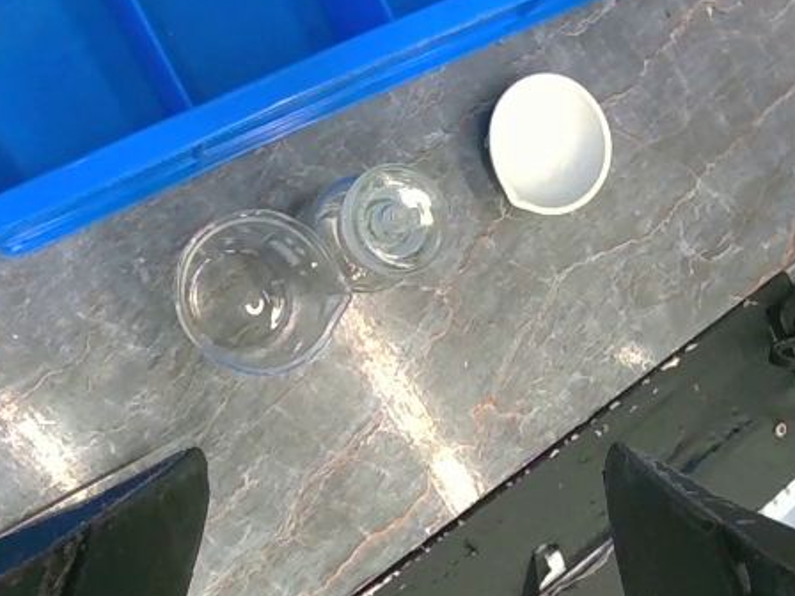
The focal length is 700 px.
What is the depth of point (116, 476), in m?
0.295
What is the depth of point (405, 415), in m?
0.337
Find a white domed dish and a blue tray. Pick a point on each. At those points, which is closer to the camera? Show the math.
White domed dish: at (550, 137), depth ≈ 33.4 cm
Blue tray: at (25, 91), depth ≈ 27.0 cm
Comparison: 27.0 < 33.4
Closer: blue tray
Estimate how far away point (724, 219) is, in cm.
39.3
